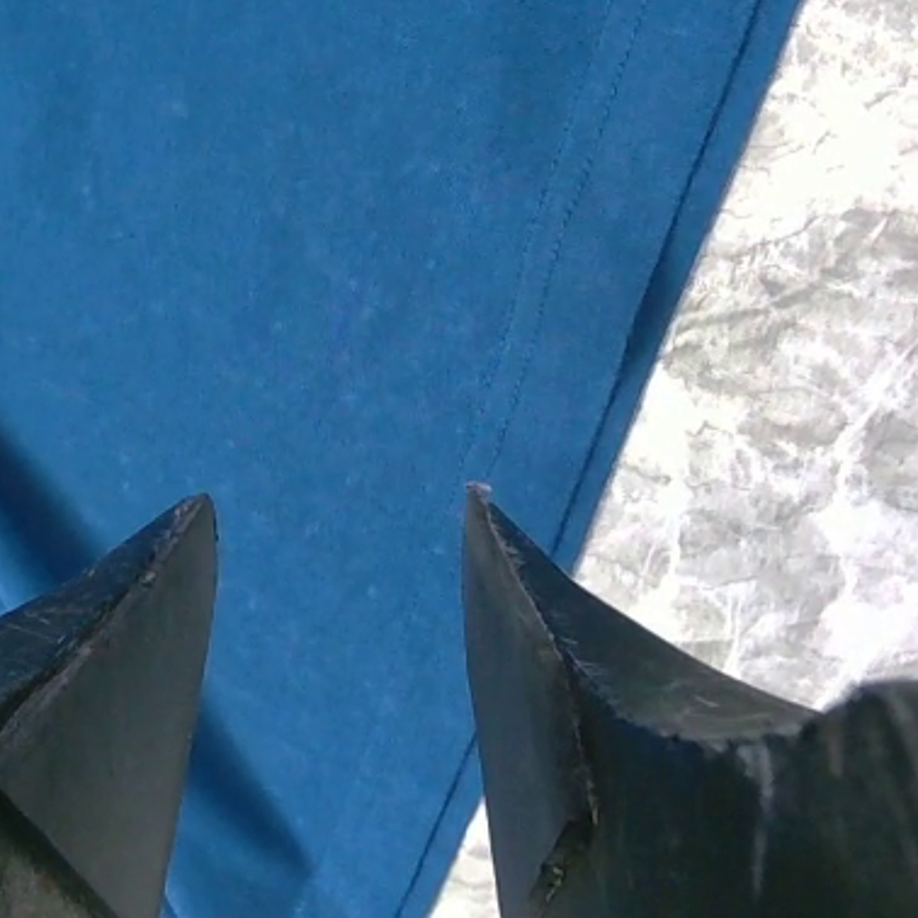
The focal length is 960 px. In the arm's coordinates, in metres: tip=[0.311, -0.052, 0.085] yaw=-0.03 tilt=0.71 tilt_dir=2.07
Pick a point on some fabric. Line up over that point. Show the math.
Fabric: pixel (54, 178)
Going straight down, the gripper lands at: (480, 404)
Gap right in the picture ≈ -0.113 m
Gap up in the picture ≈ 0.048 m
Picture right, in the arm's axes = (cos(yaw), sin(yaw)) = (cos(-0.03), sin(-0.03)) = (1.000, -0.030)
Picture up, in the arm's axes = (-sin(yaw), cos(yaw)) = (0.030, 1.000)
Move = gap right * picture right + gap up * picture up = -0.113 * (1.000, -0.030) + 0.048 * (0.030, 1.000) = (-0.112, 0.051) m
New position = tip + move = (0.311, -0.052) + (-0.112, 0.051) = (0.199, -0.001) m
Distance to move = sqrt((-0.112)^2 + 0.051^2) = 0.123 m
Lined up already (within 0.02 m)? 0.123 >= 0.02, so no
